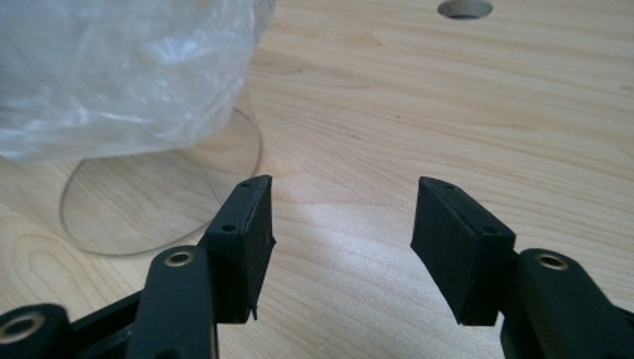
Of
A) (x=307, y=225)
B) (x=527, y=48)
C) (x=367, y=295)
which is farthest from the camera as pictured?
(x=527, y=48)

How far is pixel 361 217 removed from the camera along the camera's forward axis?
0.584ft

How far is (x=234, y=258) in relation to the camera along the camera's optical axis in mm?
70

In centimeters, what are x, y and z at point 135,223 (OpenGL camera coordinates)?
(-11.1, -2.7, -19.8)

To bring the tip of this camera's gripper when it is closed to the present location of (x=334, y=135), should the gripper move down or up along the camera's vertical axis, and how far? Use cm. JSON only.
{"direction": "up", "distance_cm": 3.7}

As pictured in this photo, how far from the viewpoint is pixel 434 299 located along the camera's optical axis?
0.145m

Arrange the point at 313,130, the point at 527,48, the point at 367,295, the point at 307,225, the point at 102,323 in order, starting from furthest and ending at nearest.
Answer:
1. the point at 527,48
2. the point at 313,130
3. the point at 307,225
4. the point at 367,295
5. the point at 102,323

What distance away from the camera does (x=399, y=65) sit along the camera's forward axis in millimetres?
266

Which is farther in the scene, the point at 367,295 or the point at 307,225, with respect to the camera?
the point at 307,225

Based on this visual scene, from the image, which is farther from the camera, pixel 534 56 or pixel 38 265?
pixel 534 56

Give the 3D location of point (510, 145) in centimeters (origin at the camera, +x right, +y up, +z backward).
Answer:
(11.7, 2.0, -19.5)

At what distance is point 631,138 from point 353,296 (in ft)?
0.608

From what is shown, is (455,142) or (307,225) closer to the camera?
(307,225)

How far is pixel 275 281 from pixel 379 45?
0.228m

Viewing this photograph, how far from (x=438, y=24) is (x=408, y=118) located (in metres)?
0.138

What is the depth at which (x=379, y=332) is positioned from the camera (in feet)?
0.456

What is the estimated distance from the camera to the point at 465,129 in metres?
0.209

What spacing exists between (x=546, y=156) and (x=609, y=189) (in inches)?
1.29

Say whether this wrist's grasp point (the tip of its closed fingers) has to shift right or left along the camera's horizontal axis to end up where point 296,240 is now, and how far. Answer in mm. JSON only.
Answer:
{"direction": "left", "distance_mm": 19}

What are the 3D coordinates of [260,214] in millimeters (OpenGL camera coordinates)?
(-15, -9, -86)

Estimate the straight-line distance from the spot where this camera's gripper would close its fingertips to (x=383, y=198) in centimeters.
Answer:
7.8

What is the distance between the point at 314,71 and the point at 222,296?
0.239 metres

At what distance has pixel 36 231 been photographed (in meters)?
0.205

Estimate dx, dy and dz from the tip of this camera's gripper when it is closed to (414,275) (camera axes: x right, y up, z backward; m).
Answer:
(0.038, -0.039, -0.040)

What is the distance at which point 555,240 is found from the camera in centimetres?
15.4

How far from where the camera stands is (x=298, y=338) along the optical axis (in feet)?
0.466
